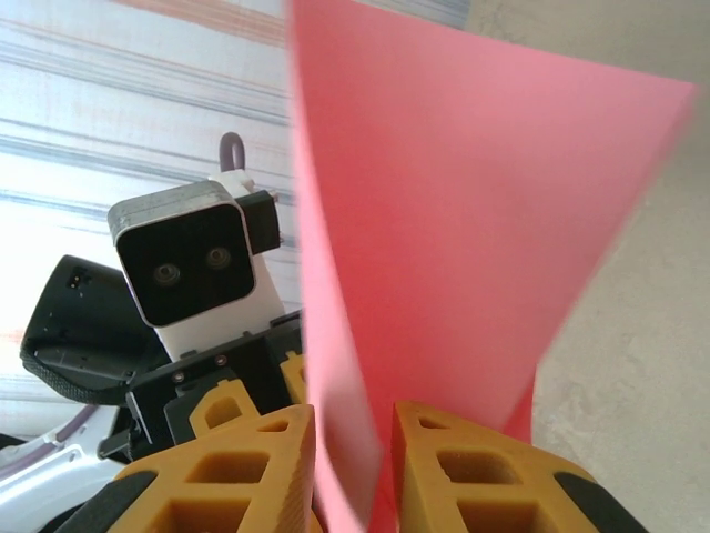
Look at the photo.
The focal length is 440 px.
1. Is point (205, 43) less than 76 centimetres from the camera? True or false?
true
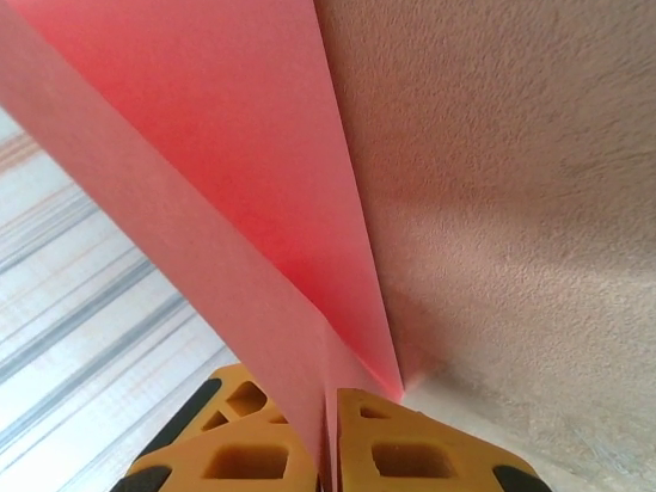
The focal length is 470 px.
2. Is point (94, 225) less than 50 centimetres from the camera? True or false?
false
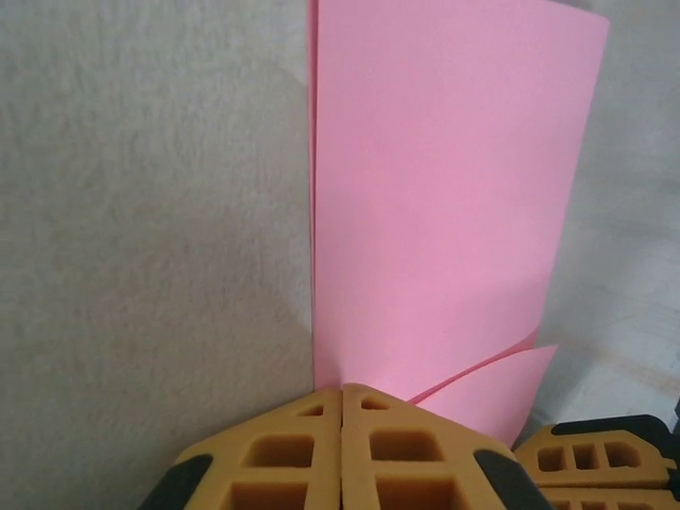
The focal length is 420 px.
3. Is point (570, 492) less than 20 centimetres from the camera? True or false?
true
